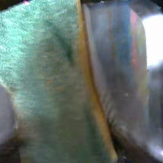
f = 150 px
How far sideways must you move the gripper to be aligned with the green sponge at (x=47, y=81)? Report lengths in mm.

left 12 mm

